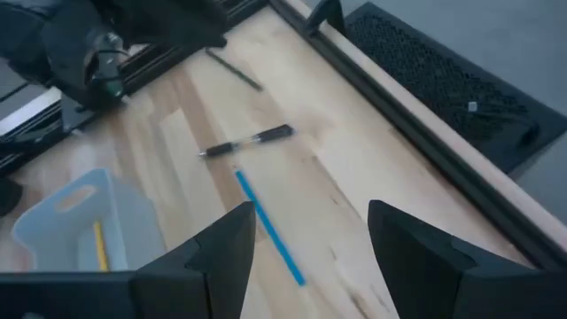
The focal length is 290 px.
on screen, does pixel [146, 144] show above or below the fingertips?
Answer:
above
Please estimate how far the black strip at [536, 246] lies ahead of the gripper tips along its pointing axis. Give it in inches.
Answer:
4.2 inches
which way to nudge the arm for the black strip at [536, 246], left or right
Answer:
right
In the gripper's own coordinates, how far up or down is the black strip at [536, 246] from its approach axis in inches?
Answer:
down 3.9 inches
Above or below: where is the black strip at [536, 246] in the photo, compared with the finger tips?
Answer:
below
